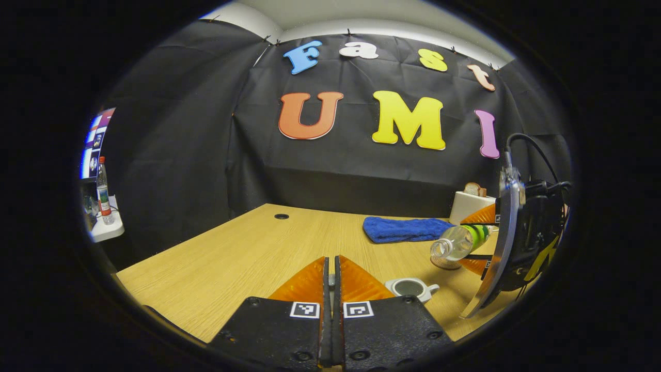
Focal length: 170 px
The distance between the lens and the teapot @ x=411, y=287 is six inches.
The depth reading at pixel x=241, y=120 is twenty-seven inches.
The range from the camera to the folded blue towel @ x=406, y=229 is seventeen inches.
